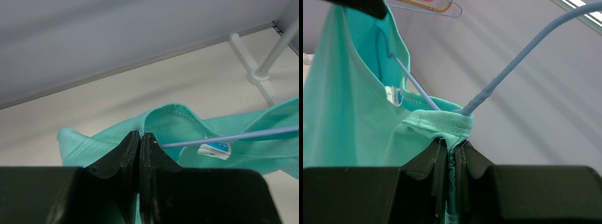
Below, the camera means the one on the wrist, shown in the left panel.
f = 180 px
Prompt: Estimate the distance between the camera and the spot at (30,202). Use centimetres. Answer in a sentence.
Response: In this image, the depth of the spot at (30,202) is roughly 3.0 cm.

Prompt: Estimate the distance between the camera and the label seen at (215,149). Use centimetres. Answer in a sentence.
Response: In this image, the depth of the label seen at (215,149) is roughly 16.0 cm.

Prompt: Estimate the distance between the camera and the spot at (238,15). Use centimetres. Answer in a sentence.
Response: In this image, the depth of the spot at (238,15) is roughly 63.1 cm.

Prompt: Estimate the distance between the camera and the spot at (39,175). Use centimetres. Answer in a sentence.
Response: In this image, the depth of the spot at (39,175) is roughly 3.3 cm.

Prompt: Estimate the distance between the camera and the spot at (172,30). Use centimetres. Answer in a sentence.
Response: In this image, the depth of the spot at (172,30) is roughly 60.4 cm.

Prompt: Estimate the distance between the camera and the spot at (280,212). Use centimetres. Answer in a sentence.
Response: In this image, the depth of the spot at (280,212) is roughly 44.1 cm.

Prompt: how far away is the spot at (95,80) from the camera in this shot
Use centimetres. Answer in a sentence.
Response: The distance from the camera to the spot at (95,80) comes out to 65.6 cm.

